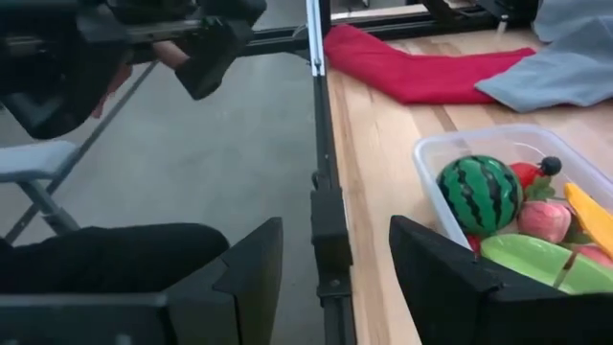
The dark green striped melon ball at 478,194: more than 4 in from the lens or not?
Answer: yes
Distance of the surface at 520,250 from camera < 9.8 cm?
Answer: no
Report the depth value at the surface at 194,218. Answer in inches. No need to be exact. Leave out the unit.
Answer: 57
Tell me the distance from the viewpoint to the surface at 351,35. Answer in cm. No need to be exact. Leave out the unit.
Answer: 51
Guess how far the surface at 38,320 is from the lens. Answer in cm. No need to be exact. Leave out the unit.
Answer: 4
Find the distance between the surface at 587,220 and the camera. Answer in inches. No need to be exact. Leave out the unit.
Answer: 8
